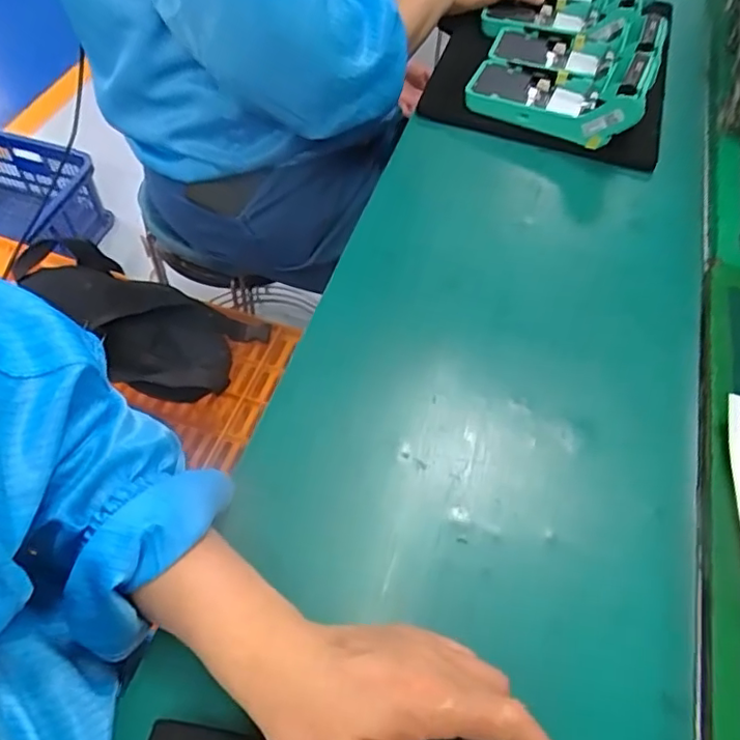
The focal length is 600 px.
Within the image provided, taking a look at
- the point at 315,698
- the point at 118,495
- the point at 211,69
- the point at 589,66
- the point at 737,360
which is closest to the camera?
the point at 315,698

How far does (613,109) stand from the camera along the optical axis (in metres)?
0.568

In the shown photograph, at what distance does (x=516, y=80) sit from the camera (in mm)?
650

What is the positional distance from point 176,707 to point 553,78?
0.662 m

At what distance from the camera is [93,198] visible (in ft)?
4.837

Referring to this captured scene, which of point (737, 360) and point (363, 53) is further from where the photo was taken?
point (363, 53)

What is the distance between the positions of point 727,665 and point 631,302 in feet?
1.024

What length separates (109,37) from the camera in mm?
614

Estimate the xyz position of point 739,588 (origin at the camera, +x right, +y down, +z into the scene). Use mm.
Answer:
(221, 130, 356)

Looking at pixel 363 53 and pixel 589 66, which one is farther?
pixel 589 66

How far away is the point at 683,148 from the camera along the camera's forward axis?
62.2 centimetres

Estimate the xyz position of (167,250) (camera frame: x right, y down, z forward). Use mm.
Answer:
(-298, -176, 878)

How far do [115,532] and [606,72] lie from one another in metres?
0.642

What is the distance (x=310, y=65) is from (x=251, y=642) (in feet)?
1.616

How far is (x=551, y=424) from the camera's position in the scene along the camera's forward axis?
0.442 m

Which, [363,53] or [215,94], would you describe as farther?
[215,94]

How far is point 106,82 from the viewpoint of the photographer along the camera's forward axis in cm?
67.7

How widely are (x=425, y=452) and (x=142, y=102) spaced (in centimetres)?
52.6

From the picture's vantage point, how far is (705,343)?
0.473 m

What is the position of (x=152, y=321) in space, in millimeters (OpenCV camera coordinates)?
(-270, -60, 740)

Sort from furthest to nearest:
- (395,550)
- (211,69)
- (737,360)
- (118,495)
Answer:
1. (211,69)
2. (737,360)
3. (395,550)
4. (118,495)

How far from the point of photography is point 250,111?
0.633 m

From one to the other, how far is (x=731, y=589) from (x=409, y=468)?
20.5 centimetres
